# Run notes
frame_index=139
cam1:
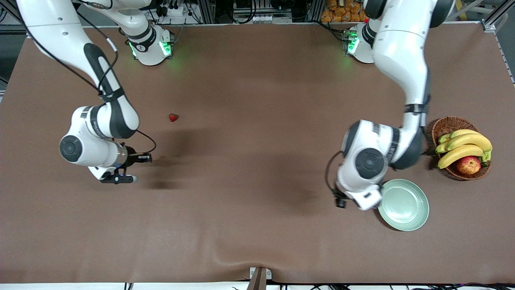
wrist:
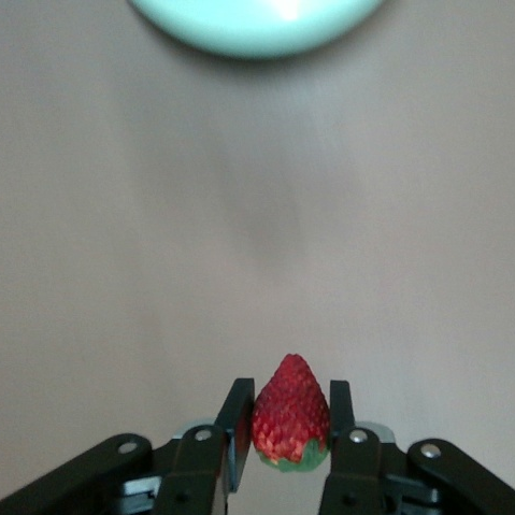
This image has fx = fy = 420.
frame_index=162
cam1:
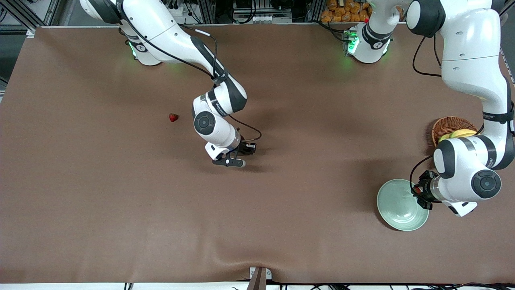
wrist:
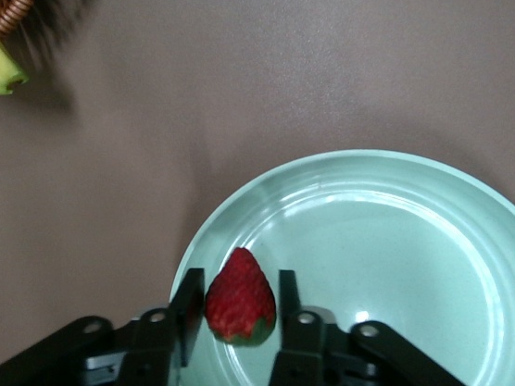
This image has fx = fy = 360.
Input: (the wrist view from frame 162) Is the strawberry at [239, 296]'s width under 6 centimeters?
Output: yes
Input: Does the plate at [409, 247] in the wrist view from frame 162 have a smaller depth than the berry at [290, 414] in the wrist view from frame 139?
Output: no
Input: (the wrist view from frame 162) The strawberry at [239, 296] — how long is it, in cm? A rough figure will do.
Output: ~4 centimeters
